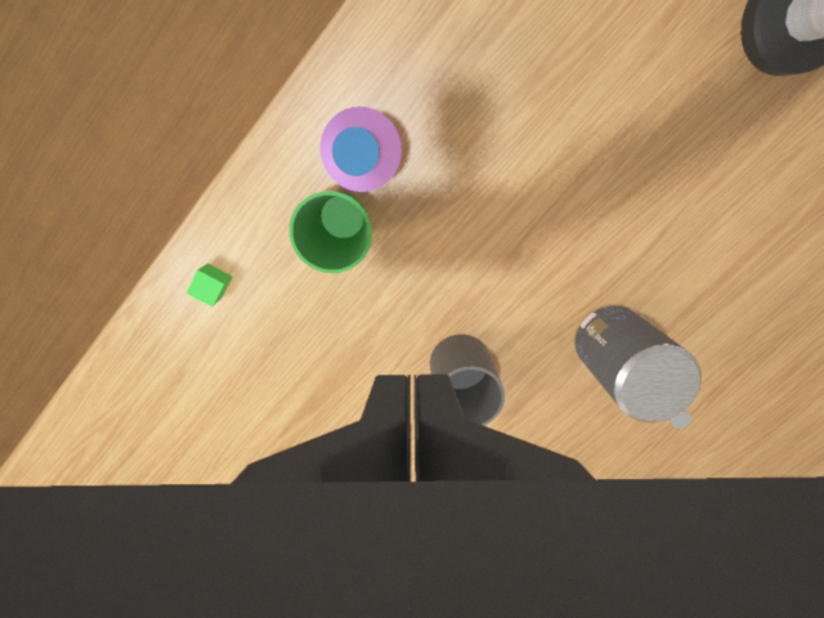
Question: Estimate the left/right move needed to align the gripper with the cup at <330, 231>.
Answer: Close to 7.7 cm to the left.

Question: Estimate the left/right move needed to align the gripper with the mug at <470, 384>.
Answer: Close to 6.5 cm to the right.

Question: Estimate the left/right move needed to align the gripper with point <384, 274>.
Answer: Close to 2.6 cm to the left.

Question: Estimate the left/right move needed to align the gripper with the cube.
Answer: Close to 18.9 cm to the left.

